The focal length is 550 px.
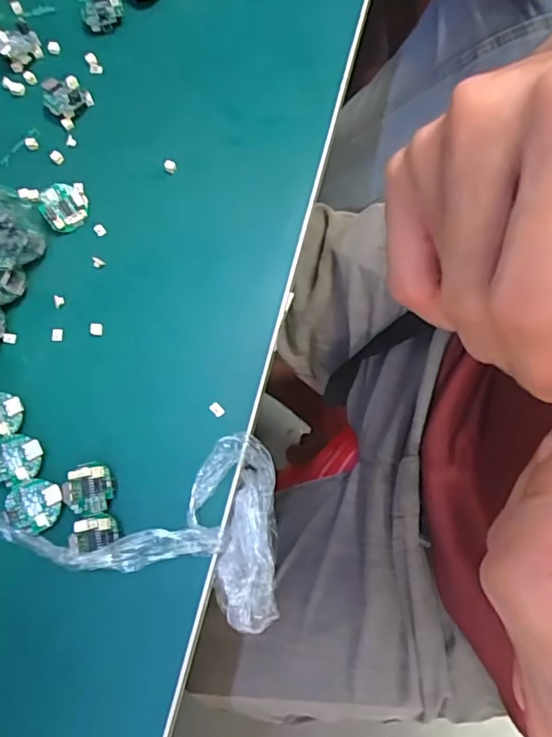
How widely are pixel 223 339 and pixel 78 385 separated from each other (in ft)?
0.249

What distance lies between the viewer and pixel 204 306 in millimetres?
289

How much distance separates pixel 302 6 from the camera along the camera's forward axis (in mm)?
329

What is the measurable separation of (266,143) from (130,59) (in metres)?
0.097

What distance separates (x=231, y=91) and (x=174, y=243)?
101 mm

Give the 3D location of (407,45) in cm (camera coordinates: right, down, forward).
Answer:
(14.4, -35.4, 60.5)

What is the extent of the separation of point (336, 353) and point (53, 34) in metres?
0.312

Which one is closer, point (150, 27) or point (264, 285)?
point (264, 285)

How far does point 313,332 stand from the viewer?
0.503 meters

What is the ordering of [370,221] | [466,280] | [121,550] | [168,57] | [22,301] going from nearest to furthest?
1. [466,280]
2. [121,550]
3. [22,301]
4. [168,57]
5. [370,221]

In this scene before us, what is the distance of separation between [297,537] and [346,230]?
0.833 feet

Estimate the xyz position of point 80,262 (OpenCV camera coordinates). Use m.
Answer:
(-0.103, -0.056, 0.290)

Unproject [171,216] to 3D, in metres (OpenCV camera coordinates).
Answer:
(-0.057, -0.082, 0.298)

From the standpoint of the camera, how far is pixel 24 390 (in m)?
0.274

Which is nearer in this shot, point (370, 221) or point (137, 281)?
point (137, 281)

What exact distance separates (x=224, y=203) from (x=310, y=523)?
252 mm

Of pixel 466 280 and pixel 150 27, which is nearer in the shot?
pixel 466 280

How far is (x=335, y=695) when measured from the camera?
38.4cm

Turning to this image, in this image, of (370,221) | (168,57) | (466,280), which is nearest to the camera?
(466,280)

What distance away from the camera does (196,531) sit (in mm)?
251

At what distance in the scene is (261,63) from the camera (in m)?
0.321

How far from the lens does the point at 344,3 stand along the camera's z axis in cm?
32.6

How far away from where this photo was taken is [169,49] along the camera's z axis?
321mm
